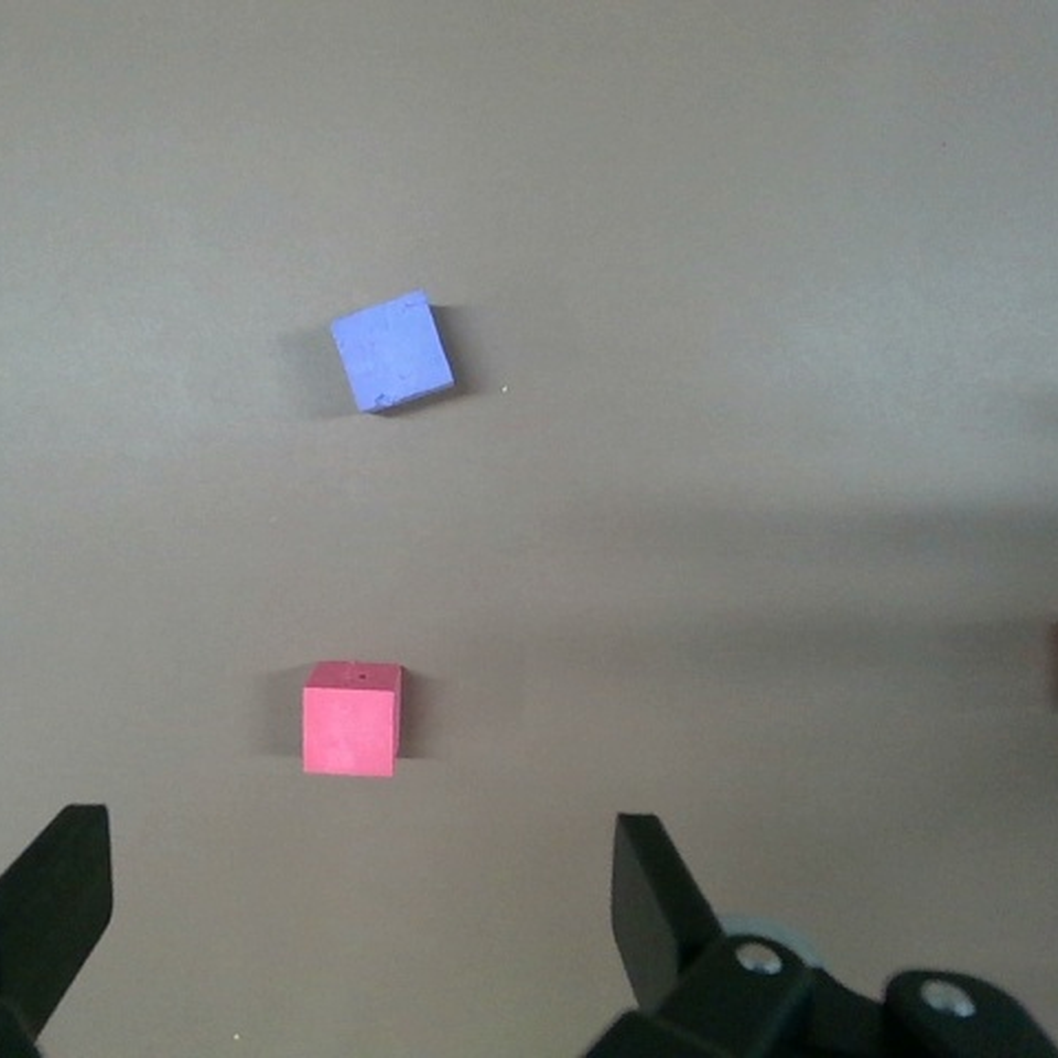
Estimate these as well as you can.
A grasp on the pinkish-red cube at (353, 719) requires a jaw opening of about 2.5 inches.
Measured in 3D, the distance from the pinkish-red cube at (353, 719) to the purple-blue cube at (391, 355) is 9.2 inches.
